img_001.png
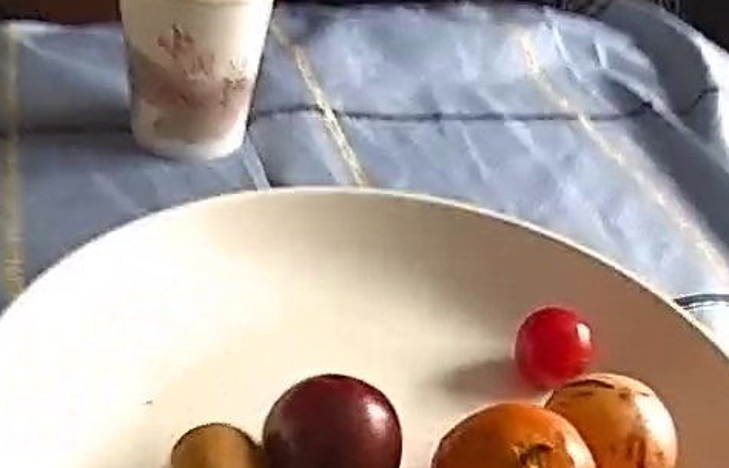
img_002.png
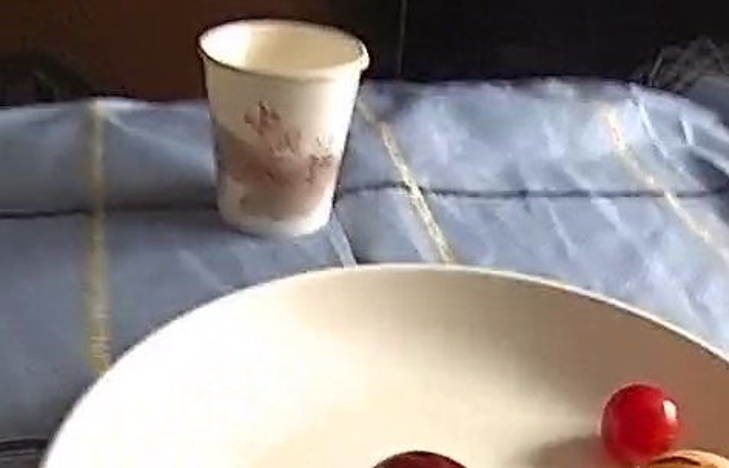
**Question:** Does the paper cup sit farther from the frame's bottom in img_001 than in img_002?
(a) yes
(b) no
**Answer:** a

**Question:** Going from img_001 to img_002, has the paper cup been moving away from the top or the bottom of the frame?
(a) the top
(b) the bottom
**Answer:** a

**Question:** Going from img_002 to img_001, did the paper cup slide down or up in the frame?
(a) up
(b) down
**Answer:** a

